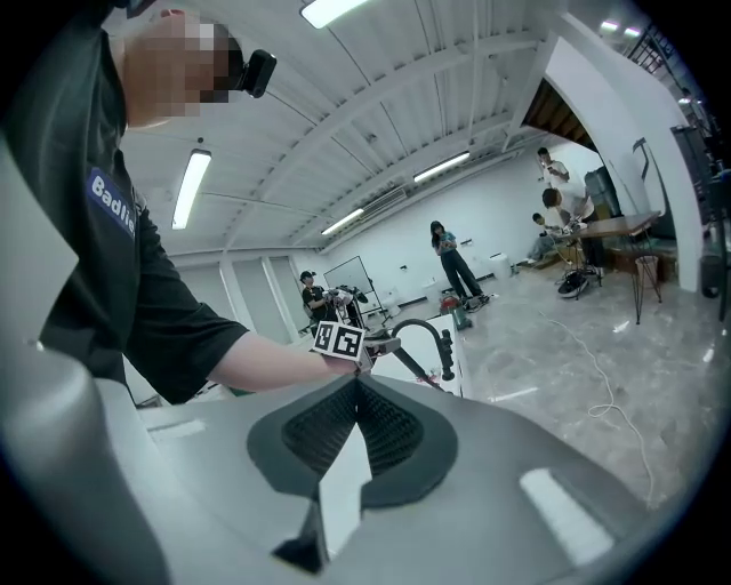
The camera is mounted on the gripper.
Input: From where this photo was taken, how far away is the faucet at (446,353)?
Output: The depth is 0.707 m.
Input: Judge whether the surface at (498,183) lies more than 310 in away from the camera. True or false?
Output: False.
